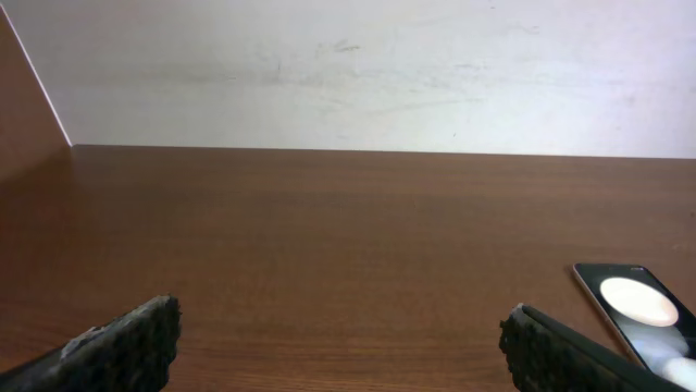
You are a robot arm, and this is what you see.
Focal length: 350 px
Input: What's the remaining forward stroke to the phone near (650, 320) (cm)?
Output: 14.7 cm.
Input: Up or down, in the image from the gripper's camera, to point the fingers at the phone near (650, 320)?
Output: Down.
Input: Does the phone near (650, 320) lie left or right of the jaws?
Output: Right.
